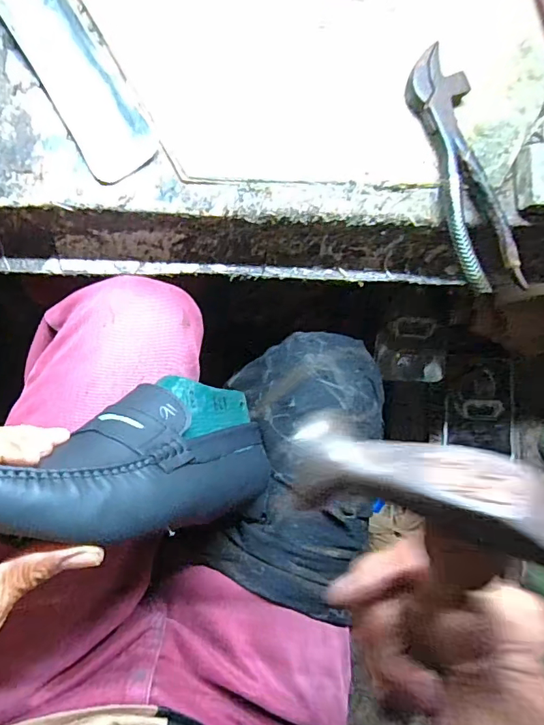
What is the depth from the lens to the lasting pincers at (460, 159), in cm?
36.9
